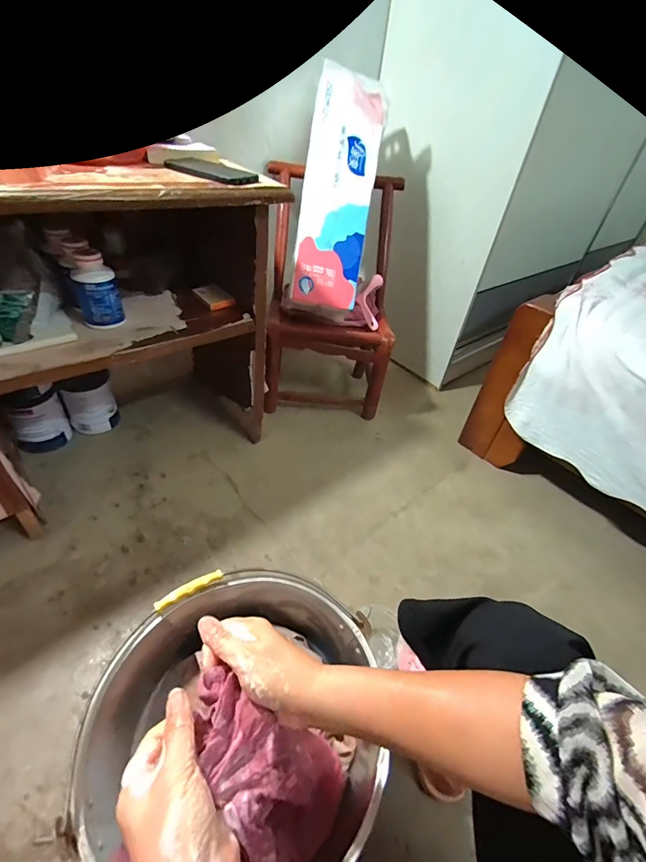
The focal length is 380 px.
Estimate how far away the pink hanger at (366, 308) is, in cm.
111.3
